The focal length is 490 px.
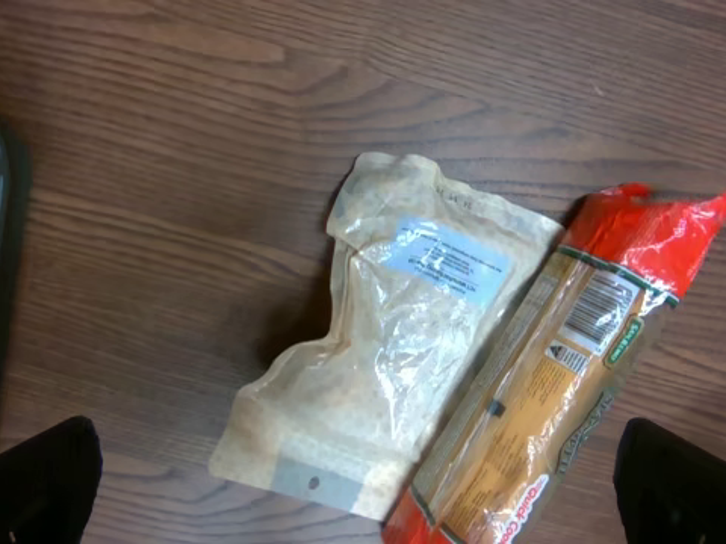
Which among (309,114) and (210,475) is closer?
(309,114)

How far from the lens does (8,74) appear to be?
29.4cm

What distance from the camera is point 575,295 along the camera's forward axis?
291 mm

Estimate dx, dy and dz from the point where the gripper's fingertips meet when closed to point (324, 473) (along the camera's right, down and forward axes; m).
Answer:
(-0.020, 0.089, 0.202)

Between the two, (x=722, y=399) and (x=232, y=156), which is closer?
(x=232, y=156)

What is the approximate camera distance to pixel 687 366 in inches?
13.42

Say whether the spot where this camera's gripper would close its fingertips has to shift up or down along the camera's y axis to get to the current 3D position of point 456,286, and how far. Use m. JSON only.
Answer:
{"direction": "up", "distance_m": 0.026}

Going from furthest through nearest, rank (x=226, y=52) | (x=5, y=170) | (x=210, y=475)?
(x=210, y=475)
(x=226, y=52)
(x=5, y=170)

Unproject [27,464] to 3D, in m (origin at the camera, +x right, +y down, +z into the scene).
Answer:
(-0.052, 0.030, 0.074)

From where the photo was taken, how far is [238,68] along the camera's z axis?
0.992ft

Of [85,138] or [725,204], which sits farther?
[85,138]

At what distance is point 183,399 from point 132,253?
102mm

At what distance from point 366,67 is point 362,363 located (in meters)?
0.182

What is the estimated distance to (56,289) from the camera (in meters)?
0.310

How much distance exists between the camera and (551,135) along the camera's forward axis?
12.52 inches

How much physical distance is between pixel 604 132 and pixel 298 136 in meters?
0.197

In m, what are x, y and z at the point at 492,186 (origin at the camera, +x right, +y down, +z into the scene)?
(0.083, -0.055, 0.320)

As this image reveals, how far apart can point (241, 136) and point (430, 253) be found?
139 mm

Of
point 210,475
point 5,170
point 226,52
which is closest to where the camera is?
point 5,170

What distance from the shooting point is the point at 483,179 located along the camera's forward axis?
319mm

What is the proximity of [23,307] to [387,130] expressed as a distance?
0.857 feet

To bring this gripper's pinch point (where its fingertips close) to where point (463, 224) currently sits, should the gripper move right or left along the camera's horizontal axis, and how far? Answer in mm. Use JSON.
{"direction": "right", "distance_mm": 62}

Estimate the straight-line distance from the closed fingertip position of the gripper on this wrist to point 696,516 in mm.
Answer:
56

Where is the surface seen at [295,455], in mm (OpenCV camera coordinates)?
(-39, 107, 283)

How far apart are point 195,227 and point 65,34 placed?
0.141 m

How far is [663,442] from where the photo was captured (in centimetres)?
8.1

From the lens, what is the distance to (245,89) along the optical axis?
0.304 metres
